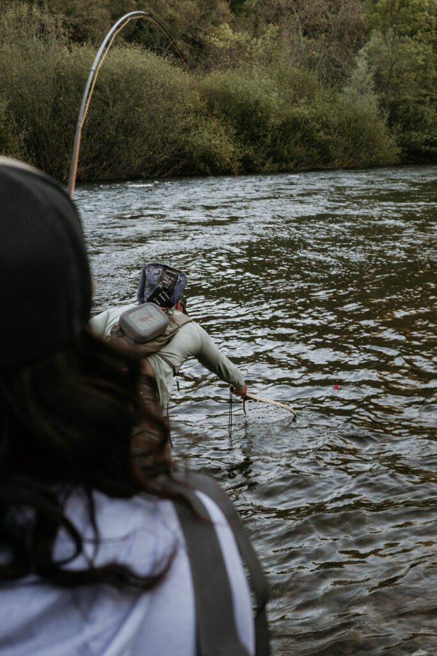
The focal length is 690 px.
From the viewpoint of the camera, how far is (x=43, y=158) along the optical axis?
23.7 meters

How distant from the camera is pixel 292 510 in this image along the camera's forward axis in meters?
4.35

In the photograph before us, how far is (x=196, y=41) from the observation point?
4338cm

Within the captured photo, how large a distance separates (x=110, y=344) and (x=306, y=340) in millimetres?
7120

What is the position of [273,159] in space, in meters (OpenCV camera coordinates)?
(2.34, -7.17, 29.28)

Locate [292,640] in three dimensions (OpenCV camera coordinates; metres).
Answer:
(0.34, 1.43, 3.16)

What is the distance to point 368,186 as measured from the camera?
71.6ft

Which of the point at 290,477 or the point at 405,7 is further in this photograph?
the point at 405,7

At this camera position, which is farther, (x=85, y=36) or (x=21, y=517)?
(x=85, y=36)

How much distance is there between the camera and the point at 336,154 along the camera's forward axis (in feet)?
99.6

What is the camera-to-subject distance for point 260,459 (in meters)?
5.09

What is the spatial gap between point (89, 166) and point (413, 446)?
21143mm

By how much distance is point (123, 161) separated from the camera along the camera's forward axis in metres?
24.9

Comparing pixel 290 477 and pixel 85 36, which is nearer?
pixel 290 477

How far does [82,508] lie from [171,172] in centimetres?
2625

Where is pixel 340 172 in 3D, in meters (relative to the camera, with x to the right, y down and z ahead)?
(4.92, -6.24, 27.72)

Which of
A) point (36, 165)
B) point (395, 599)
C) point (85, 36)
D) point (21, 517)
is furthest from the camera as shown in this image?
point (85, 36)

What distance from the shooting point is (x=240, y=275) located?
11.2 m

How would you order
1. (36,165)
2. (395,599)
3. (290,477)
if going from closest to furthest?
(395,599) → (290,477) → (36,165)

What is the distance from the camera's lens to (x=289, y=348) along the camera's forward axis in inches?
302

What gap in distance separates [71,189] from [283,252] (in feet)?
31.8

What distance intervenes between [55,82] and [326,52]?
1906 cm

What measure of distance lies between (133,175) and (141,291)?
21913mm
